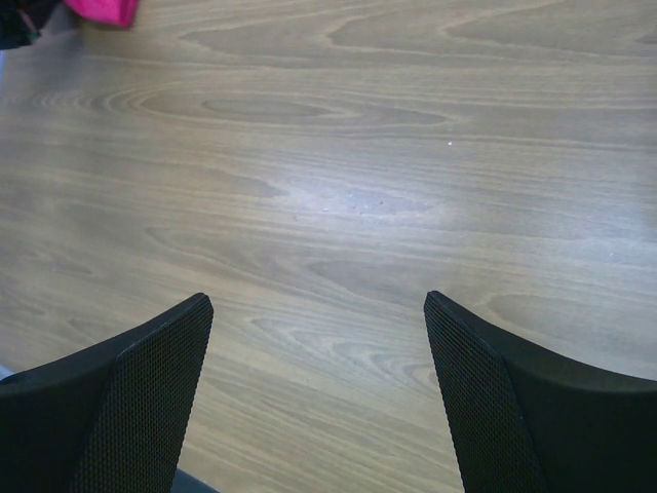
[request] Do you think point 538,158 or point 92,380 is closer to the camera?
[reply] Point 92,380
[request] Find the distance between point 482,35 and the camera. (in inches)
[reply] ~12.6 inches
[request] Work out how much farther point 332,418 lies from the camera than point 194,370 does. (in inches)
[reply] ~9.2 inches
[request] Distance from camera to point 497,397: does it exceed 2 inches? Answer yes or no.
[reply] Yes
